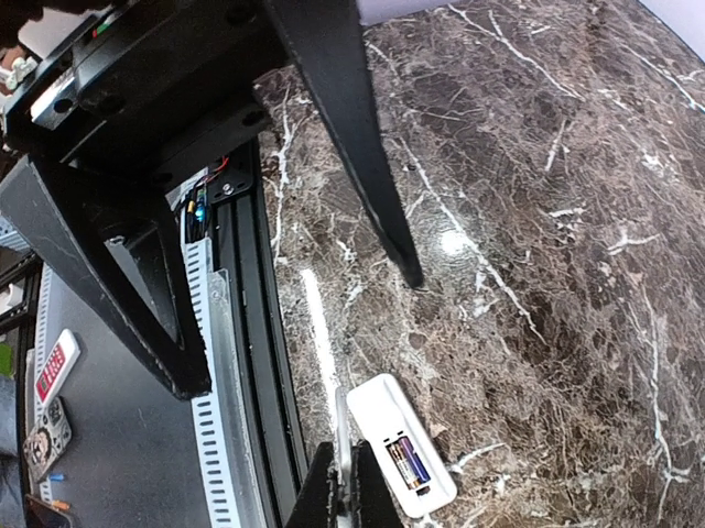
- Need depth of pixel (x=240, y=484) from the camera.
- Around 33.2 cm.
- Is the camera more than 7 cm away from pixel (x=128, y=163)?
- Yes.
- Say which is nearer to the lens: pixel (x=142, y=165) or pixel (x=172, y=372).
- Pixel (x=172, y=372).
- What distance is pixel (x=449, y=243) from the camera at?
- Around 36.6 cm.
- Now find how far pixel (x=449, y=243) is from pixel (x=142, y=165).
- Around 30.6 cm.
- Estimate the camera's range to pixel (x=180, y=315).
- Around 10.4 cm.
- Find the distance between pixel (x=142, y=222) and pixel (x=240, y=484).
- Around 32.5 cm.
